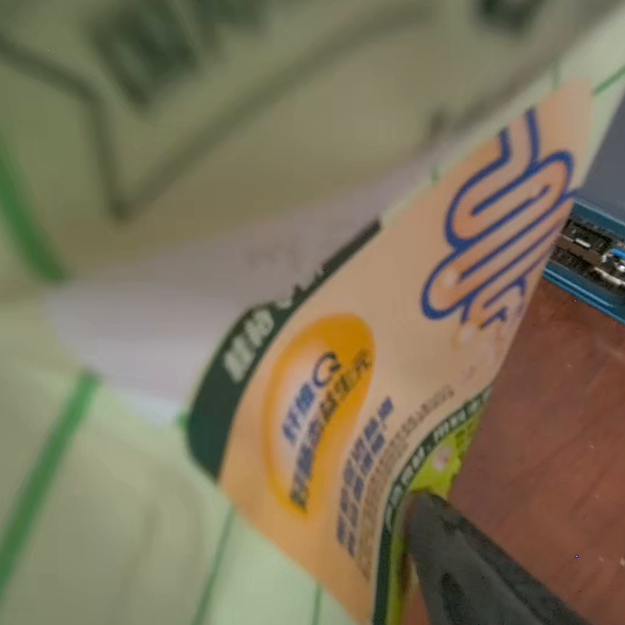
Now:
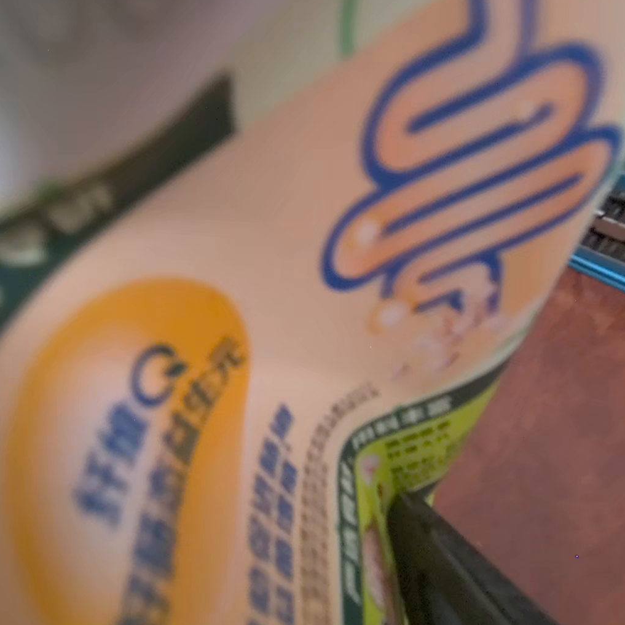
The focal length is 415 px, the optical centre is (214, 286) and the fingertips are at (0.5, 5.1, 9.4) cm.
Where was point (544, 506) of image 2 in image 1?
[483, 448]
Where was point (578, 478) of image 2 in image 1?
[511, 429]
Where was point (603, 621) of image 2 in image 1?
[513, 527]
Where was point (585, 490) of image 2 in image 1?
[515, 437]
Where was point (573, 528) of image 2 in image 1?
[501, 464]
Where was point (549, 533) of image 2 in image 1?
[484, 466]
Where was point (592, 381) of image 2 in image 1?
[532, 358]
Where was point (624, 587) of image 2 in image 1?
[532, 505]
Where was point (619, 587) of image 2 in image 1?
[529, 504]
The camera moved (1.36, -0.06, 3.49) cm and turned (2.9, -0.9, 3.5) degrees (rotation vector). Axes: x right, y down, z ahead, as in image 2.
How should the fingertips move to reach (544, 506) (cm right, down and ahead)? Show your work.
In image 1: (483, 448)
Lens distortion: small
Without the rotation = (483, 448) rotated by (-2.9, 0.9, -3.5) degrees = (508, 457)
Shift in y = 457 − 506 = -49 px
Pixels from centre = 457 − 286 = 171 px
Depth = (focal length × move down − pixels from centre × move ahead) / shift = (415 × (-0.06) − 171 × 3.49) / (-49) = (-24.9 − 596.79) / (-49) = -621.69 / (-49) = 12.7 cm
Right of the camera ≈ 10.2 cm
Down from the camera ≈ 6.3 cm
Offset = (right, down, depth) − fingertips = (10.2, 6.3, 12.7) − (0.5, 5.1, 9.4) = (9.7, 1.2, 3.3) cm
If I closed now, would that point be between the fingertips? no
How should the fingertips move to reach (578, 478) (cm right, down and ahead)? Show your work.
In image 1: (511, 429)
Lens distortion: small
Without the rotation = (511, 429) rotated by (-2.9, 0.9, -3.5) degrees = (536, 435)
Shift in y = 435 − 478 = -43 px
Pixels from centre = 435 − 286 = 149 px
Depth = (focal length × move down − pixels from centre × move ahead) / shift = (415 × (-0.06) − 149 × 3.49) / (-43) = (-24.9 − 520.01) / (-43) = -544.91 / (-43) = 12.7 cm
Right of the camera ≈ 11.2 cm
Down from the camera ≈ 5.5 cm
Offset = (right, down, depth) − fingertips = (11.2, 5.5, 12.7) − (0.5, 5.1, 9.4) = (10.7, 0.4, 3.3) cm
If I closed now, would that point be between the fingertips? no
